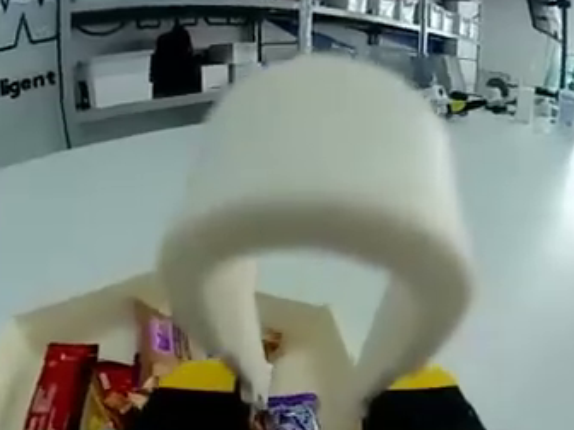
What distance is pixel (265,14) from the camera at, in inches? 92.4 in, roughly.
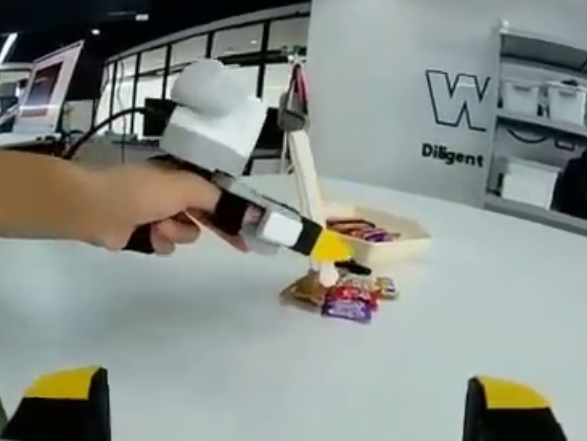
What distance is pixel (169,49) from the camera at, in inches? 172.8 in, roughly.
